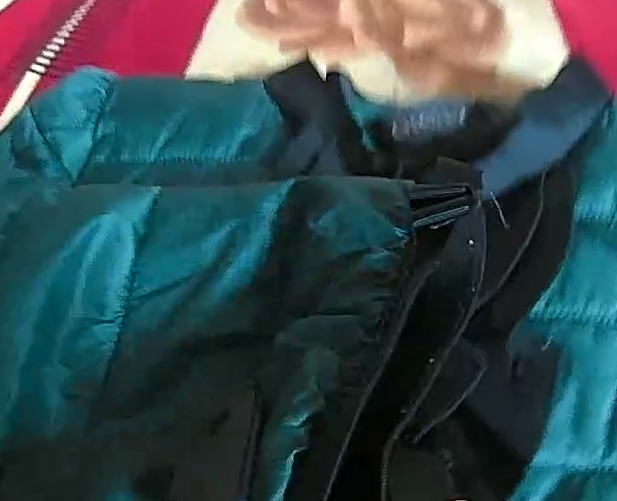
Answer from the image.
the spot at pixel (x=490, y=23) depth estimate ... 34.7 cm
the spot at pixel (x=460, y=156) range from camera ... 21.6 cm
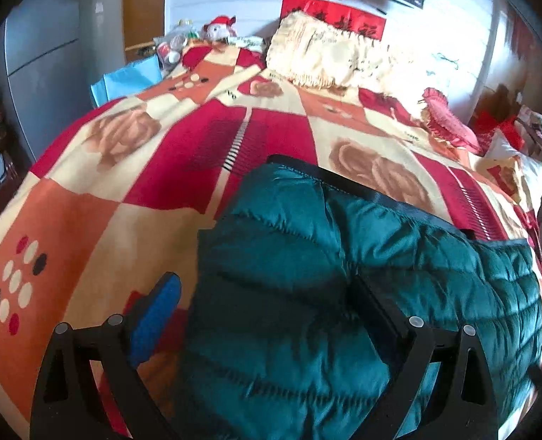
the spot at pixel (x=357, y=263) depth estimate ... 11.7 cm
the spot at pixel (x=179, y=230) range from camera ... 20.8 cm
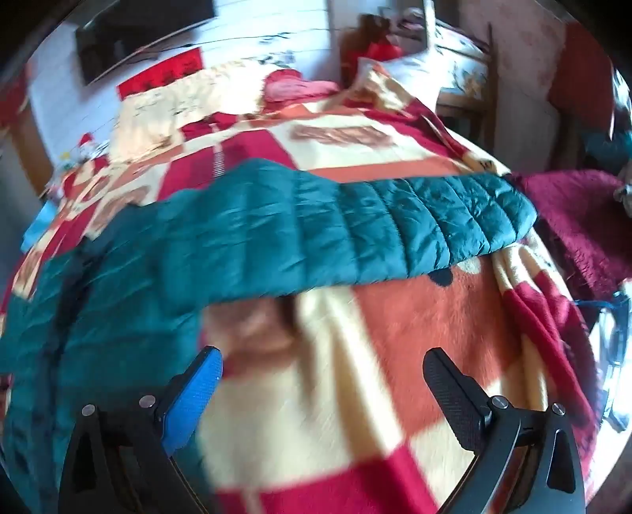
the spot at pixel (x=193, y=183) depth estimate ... 38.7 cm
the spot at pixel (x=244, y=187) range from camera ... 21.1 cm
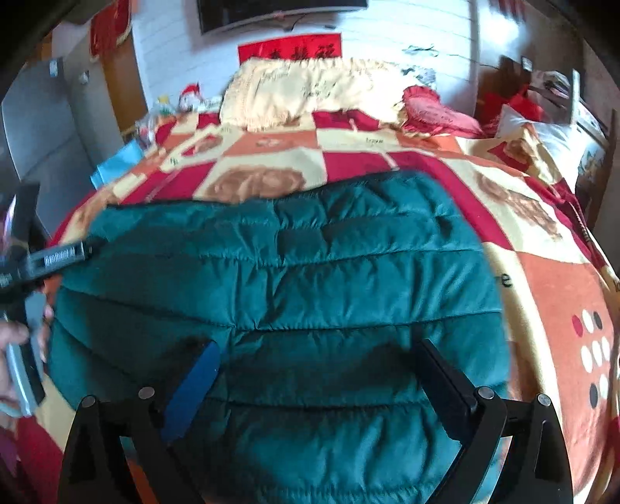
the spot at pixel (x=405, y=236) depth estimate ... 14.5 cm
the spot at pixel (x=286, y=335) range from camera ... 12.0 cm
